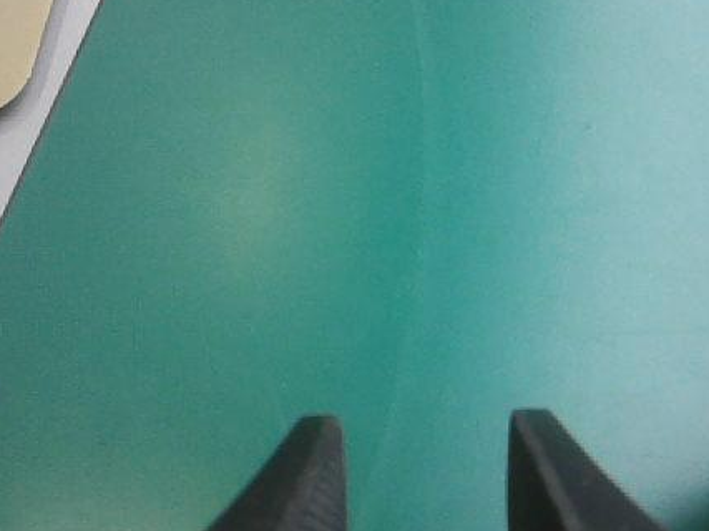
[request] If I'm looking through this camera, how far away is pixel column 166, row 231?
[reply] Its depth is about 15.1 inches.
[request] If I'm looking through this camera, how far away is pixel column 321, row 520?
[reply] Its depth is about 3.9 inches.
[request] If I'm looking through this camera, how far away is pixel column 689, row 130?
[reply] Its depth is about 14.7 inches.
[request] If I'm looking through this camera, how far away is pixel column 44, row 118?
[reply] Its depth is about 16.8 inches.
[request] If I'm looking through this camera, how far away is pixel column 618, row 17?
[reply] Its depth is about 16.0 inches.
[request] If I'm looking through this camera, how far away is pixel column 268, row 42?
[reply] Its depth is about 16.7 inches.
